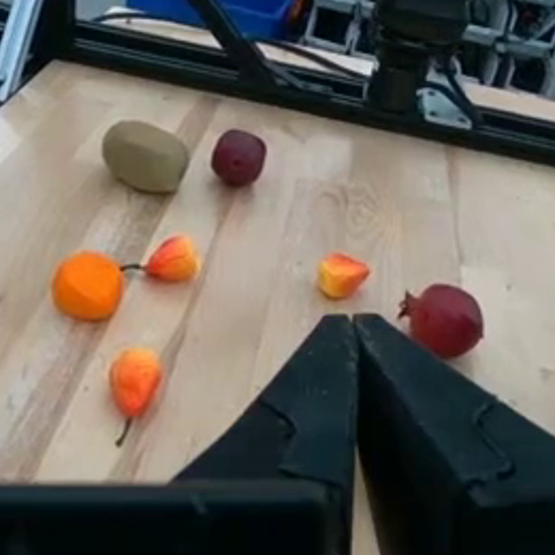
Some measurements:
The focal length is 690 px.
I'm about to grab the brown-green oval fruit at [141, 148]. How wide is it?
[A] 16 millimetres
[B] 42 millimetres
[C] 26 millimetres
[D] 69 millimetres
D

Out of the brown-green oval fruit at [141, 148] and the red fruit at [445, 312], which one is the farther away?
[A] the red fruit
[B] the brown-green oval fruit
B

